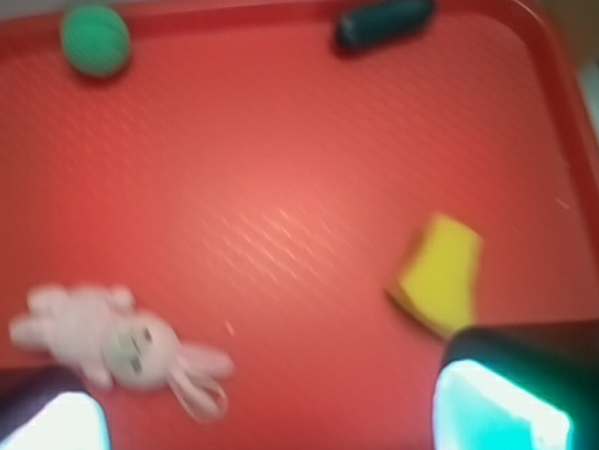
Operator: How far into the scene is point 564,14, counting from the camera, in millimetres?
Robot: In this image, the depth of point 564,14 is roughly 301 mm.
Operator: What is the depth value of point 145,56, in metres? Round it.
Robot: Point 145,56 lies at roughly 0.29 m from the camera.
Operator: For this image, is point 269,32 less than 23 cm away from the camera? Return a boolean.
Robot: False
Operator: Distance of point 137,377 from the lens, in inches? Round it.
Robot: The camera is separated from point 137,377 by 9 in.
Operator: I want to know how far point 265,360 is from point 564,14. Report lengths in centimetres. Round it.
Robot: Straight-line distance, point 265,360 to point 564,14: 30 cm.
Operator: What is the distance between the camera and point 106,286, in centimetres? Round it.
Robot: Point 106,286 has a depth from the camera of 25 cm.
